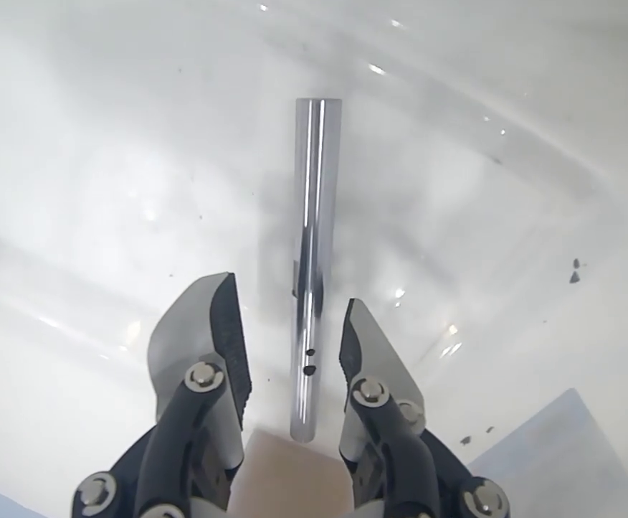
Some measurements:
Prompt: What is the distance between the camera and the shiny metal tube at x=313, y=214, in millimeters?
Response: 126

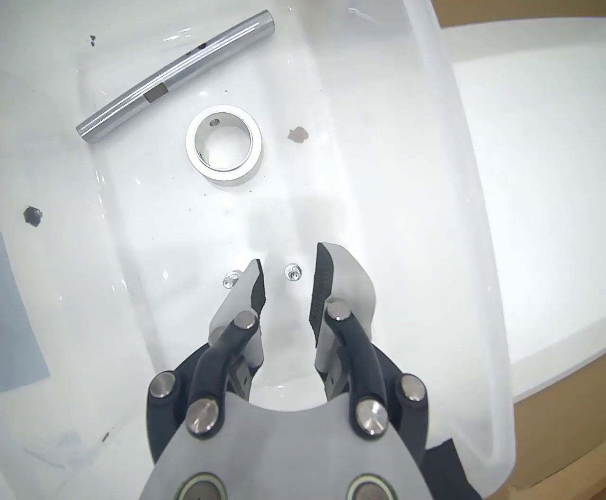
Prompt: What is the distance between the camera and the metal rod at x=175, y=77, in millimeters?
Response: 151

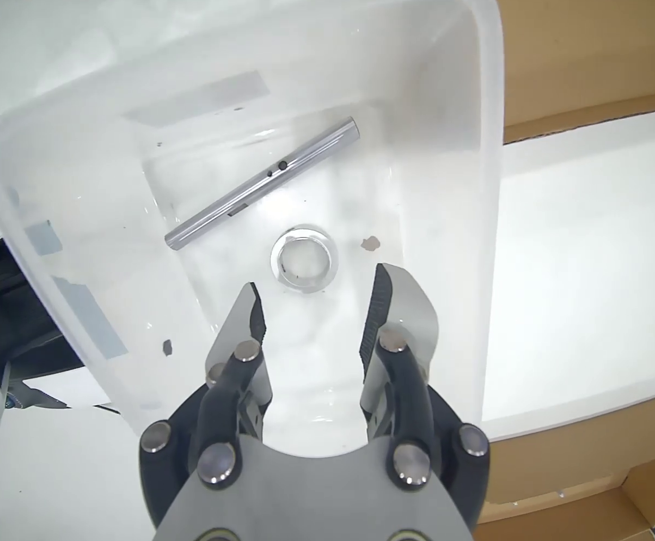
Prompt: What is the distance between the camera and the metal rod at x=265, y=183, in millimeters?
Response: 178

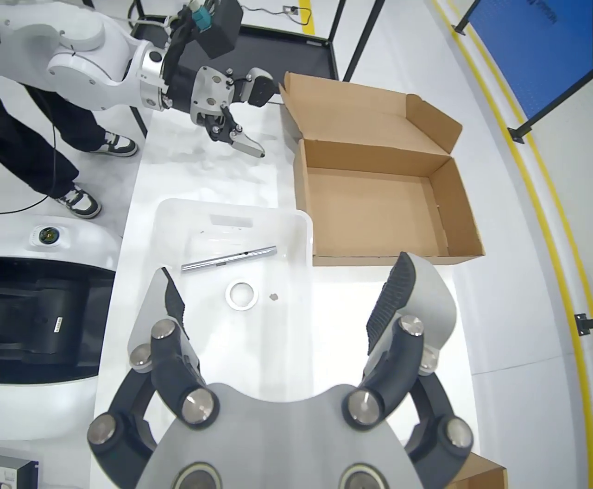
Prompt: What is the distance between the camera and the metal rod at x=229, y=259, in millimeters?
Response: 353

